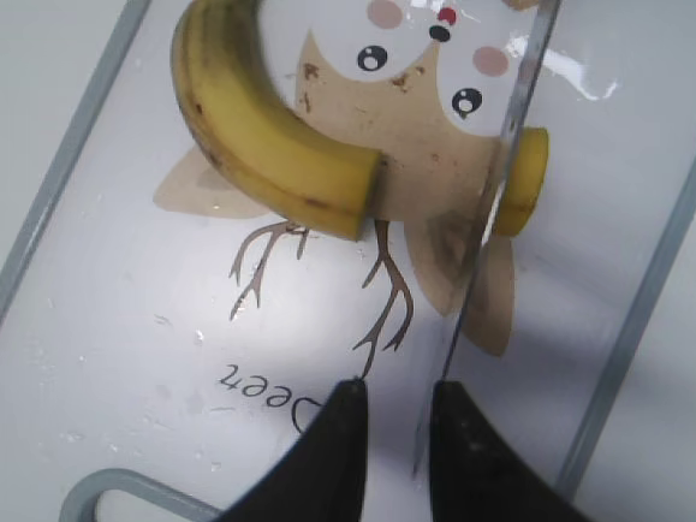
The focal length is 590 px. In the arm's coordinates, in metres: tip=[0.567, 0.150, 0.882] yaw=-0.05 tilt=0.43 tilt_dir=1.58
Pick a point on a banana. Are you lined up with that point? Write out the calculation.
Banana: pixel (271, 137)
Spot straight below the gripper: (400, 375)
Error right in the picture: about -0.043 m
Error up in the picture: about 0.079 m
Picture right, in the arm's axes = (cos(yaw), sin(yaw)) = (cos(-0.05), sin(-0.05)) = (0.999, -0.050)
Picture up, in the arm's axes = (-sin(yaw), cos(yaw)) = (0.050, 0.999)
Move = error right * picture right + error up * picture up = -0.043 * (0.999, -0.050) + 0.079 * (0.050, 0.999) = (-0.039, 0.081) m
Target = tip + move = (0.567, 0.150) + (-0.039, 0.081) = (0.528, 0.231) m
Distance to move = sqrt((-0.039)^2 + 0.081^2) = 0.090 m
Lined up (within 0.02 m)? 0.090 >= 0.02, so no
